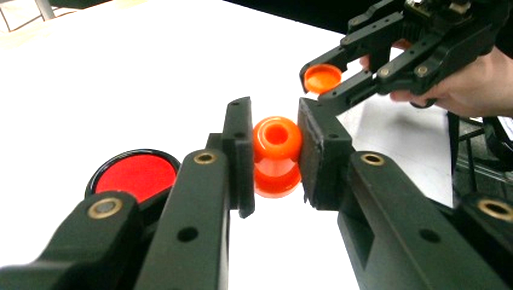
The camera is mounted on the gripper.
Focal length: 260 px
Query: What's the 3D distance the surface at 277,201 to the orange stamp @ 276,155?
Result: 11.3 centimeters
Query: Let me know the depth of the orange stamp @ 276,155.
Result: 10.0 centimeters
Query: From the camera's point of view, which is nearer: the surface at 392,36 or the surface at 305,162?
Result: the surface at 305,162
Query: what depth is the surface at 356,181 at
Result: 7.2 centimeters
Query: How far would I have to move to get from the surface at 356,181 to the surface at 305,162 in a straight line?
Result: 2.8 centimeters
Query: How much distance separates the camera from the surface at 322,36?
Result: 42.9 centimeters
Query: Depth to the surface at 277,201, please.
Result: 20.5 centimeters
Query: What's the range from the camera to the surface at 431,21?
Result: 18.2 centimeters
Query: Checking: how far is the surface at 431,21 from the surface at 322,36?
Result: 26.4 centimeters
